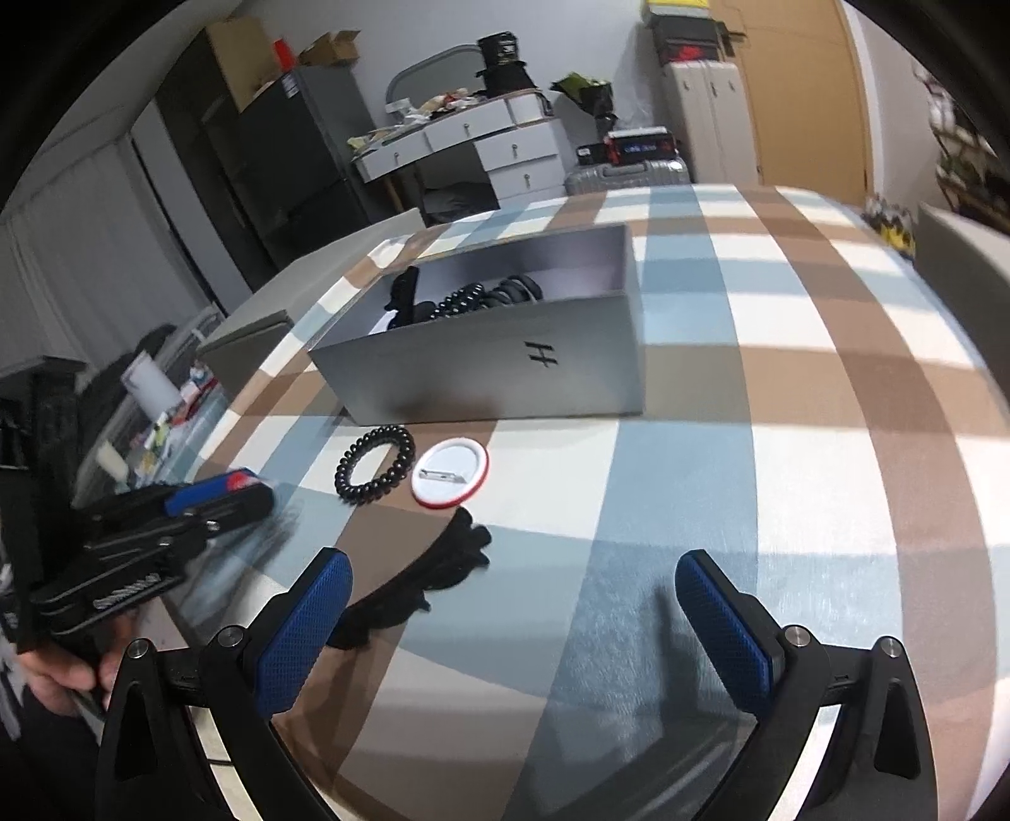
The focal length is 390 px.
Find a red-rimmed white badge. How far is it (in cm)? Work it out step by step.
Position in the image: (450, 472)
Edge pixels: (414, 496), (485, 449)
Size in pixels = sqrt((485 - 414)^2 + (496 - 449)^2) = 85 px
Real size ≈ 4.2 cm
Distance from the camera = focal length * real size / size in pixels = 390 * 4.2 / 85 = 19.3 cm
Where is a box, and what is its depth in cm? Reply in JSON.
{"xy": [562, 354], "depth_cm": 16.5}
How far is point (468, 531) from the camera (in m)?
0.15
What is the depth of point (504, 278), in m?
0.24
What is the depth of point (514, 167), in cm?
139.0
